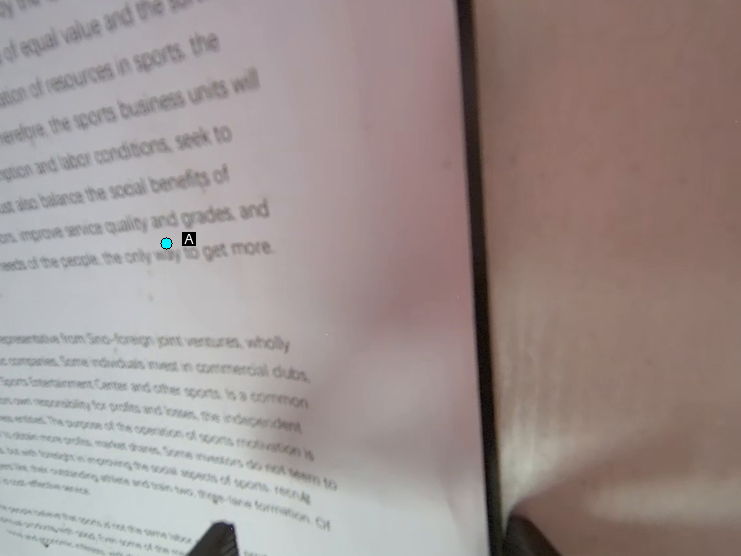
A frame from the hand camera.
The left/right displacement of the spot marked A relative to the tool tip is 3.8 cm to the left.
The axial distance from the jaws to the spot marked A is 2.0 cm.
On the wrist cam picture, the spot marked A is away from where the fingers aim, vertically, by 5.7 cm up.
